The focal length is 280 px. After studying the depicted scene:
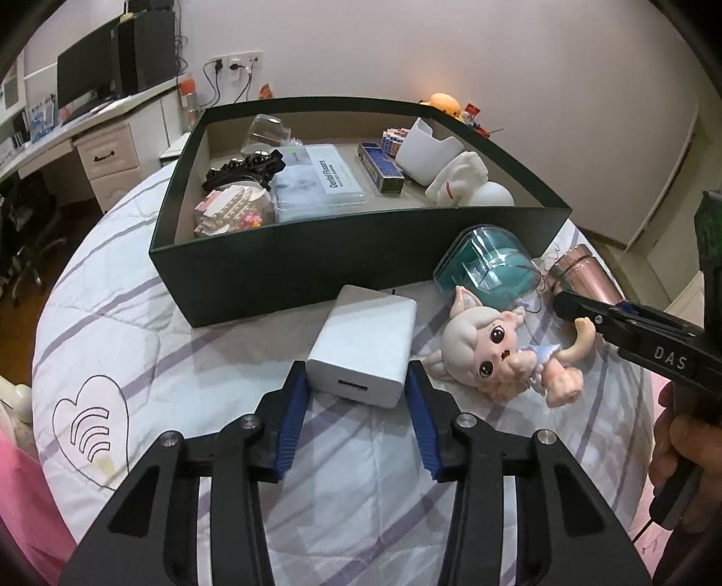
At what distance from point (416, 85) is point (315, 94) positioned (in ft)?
1.536

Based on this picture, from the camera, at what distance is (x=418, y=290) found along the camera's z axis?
0.524 ft

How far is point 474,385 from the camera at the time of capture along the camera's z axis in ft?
0.380

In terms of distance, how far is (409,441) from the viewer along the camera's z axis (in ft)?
0.349

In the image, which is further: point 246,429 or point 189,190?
point 189,190

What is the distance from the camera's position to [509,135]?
45.95 inches

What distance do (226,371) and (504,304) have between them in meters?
0.143

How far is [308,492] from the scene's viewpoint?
0.289ft

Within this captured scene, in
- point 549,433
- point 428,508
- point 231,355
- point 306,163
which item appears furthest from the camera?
point 306,163

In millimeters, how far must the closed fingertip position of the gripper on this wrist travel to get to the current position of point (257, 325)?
52

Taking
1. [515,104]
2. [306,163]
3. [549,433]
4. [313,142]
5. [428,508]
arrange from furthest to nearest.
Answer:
[515,104]
[313,142]
[306,163]
[428,508]
[549,433]

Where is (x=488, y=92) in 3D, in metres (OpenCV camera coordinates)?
(0.671, -1.020, 0.985)

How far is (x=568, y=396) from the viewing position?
0.262 ft

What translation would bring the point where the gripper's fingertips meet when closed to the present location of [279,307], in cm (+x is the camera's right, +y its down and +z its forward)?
(-3.7, -2.9, 0.5)

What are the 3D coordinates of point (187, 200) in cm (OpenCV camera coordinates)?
(-10.2, -5.9, 14.1)

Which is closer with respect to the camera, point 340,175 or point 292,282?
point 292,282

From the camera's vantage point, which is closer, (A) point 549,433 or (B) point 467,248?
(A) point 549,433

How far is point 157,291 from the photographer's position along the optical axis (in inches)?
5.24

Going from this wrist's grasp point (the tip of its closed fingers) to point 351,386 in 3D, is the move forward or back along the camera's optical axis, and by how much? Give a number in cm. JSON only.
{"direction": "back", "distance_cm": 2.3}

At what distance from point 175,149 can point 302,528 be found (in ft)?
4.036

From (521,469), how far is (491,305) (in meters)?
0.088

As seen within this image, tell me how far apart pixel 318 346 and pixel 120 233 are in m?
0.189

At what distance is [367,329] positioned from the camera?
11.7cm

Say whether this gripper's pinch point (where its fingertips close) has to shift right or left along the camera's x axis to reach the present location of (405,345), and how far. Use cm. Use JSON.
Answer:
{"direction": "right", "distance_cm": 2.2}

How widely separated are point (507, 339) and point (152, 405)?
6.40 inches

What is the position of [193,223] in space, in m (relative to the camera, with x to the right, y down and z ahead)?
(-0.100, -0.046, 0.149)

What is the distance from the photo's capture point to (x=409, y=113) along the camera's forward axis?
0.931ft
